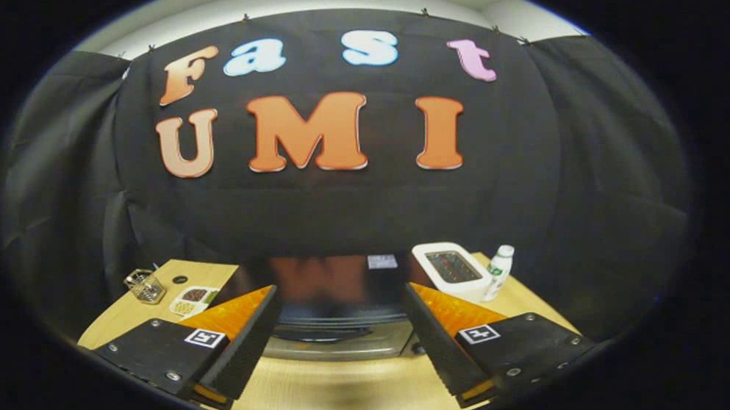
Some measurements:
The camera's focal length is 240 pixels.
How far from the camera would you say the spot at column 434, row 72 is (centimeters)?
About 63.4 cm.
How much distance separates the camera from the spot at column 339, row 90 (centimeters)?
63.2 cm from the camera.
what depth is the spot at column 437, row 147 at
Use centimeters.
73.0 cm or so.
